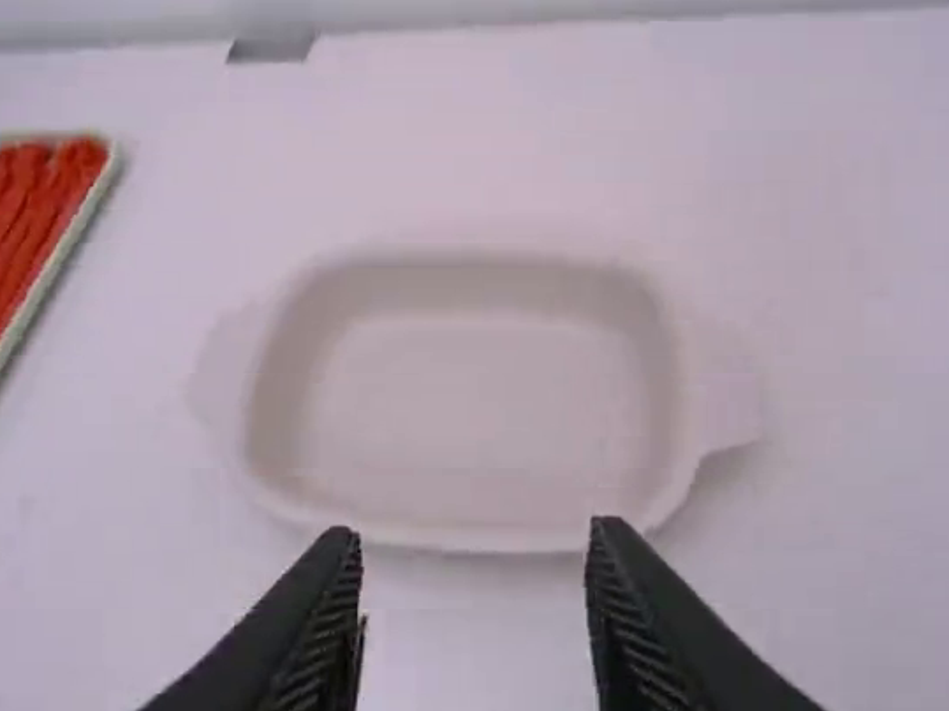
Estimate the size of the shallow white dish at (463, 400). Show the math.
Physical size ≈ 22.0 cm
Opposite edges: (240, 391), (753, 411)
Size in pixels = √((753 - 240)² + (411 - 391)²) = 513 px
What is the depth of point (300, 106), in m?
0.48
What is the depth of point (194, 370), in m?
0.31
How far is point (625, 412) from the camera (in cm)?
31.6
